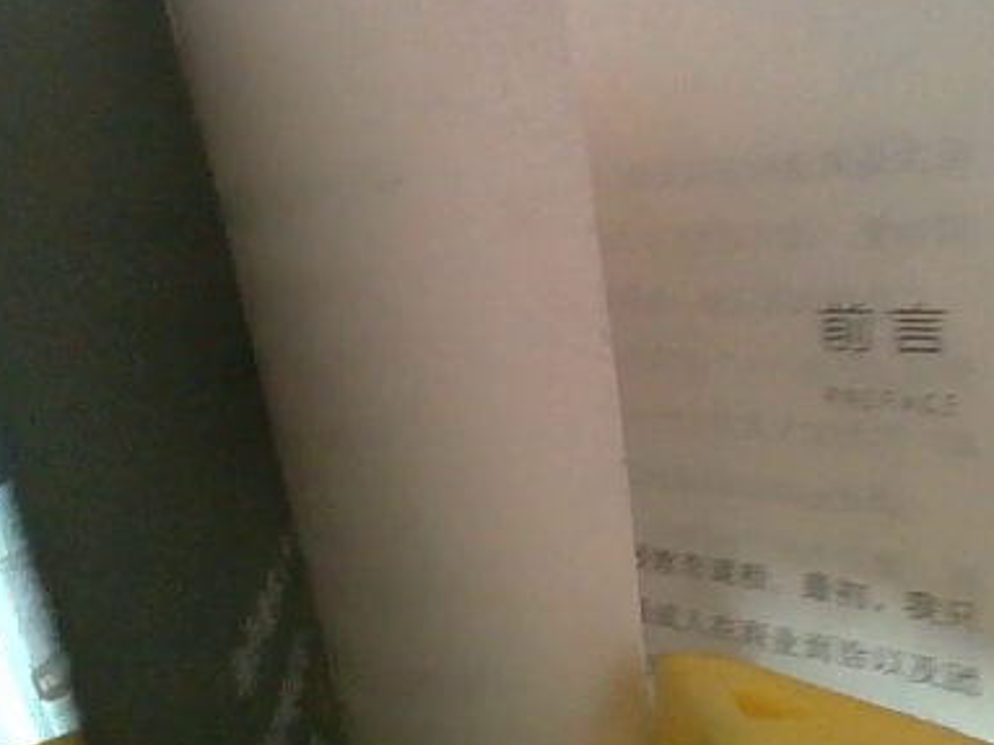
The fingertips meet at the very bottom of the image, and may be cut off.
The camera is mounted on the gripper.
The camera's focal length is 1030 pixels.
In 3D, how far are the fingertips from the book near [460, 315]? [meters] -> Roughly 0.042 m.
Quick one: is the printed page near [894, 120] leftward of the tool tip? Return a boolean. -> False
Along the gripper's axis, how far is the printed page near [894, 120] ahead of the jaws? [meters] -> Still 0.044 m.
